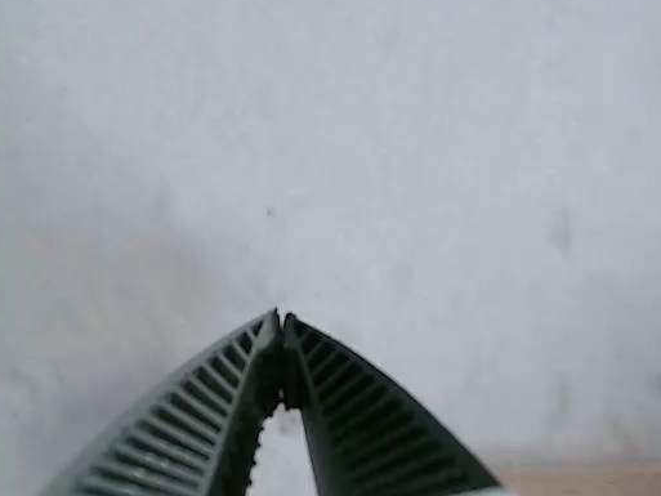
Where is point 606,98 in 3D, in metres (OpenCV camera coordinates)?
(0.075, -0.041, 0.163)

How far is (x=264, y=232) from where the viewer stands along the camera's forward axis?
0.144 m

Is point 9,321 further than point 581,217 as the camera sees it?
No

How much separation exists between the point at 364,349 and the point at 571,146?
0.256ft

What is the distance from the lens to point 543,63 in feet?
0.526

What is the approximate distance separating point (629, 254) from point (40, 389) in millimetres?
152

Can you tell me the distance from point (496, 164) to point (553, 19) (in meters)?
0.044

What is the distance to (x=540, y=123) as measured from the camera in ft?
0.522

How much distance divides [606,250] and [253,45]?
0.107 metres

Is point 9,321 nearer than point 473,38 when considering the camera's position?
Yes

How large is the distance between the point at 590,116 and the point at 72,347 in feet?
0.477

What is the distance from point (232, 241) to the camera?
14.2 centimetres

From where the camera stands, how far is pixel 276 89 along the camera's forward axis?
0.146 meters

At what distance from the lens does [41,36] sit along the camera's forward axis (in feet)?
0.450

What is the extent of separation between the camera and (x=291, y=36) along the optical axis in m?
0.148

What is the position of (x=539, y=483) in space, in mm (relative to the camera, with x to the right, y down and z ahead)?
(52, 58, 152)

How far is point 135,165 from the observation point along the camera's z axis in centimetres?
13.9

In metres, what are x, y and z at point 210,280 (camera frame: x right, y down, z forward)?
(-0.029, 0.008, 0.141)

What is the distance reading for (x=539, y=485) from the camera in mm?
152

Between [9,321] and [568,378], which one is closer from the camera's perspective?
[9,321]
